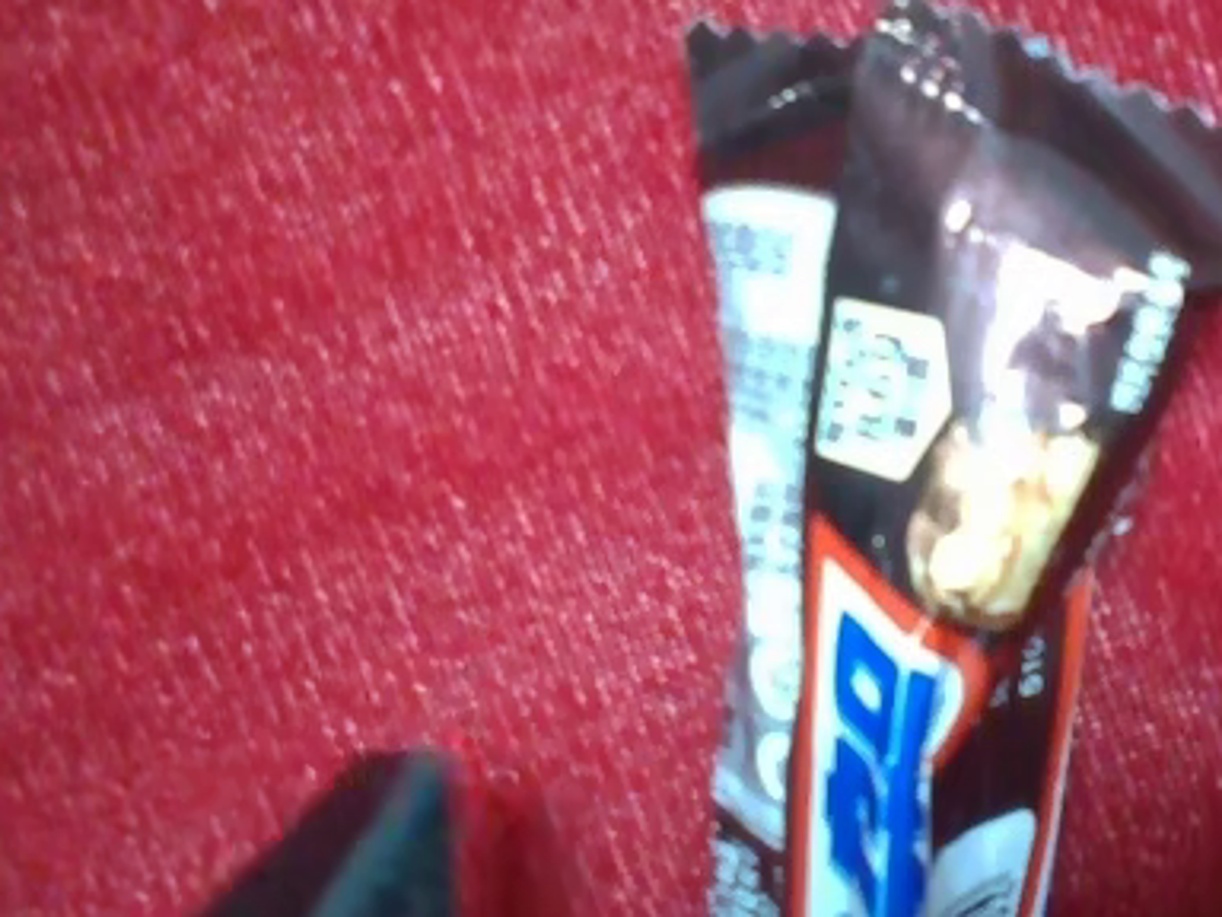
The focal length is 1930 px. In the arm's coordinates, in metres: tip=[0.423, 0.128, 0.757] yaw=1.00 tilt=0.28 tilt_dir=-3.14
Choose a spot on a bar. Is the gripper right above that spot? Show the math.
Bar: at (940, 673)
Where the gripper would land: (840, 865)
Gap right in the image ≈ 0.006 m
Gap up in the image ≈ 0.013 m
Image right, in the arm's axes = (cos(yaw), sin(yaw)) = (cos(1.00), sin(1.00)) = (0.540, 0.841)
Image up, in the arm's axes = (-sin(yaw), cos(yaw)) = (-0.841, 0.540)
Move = gap right × image right + gap up × image up = 0.006 × (0.540, 0.841) + 0.013 × (-0.841, 0.540) = (-0.008, 0.012) m
Target = tip + move = (0.423, 0.128) + (-0.008, 0.012) = (0.415, 0.140) m
Distance to move = √((-0.008)² + 0.012²) = 0.014 m
Lined up (within 0.02 m)? 0.014 < 0.02, so yes
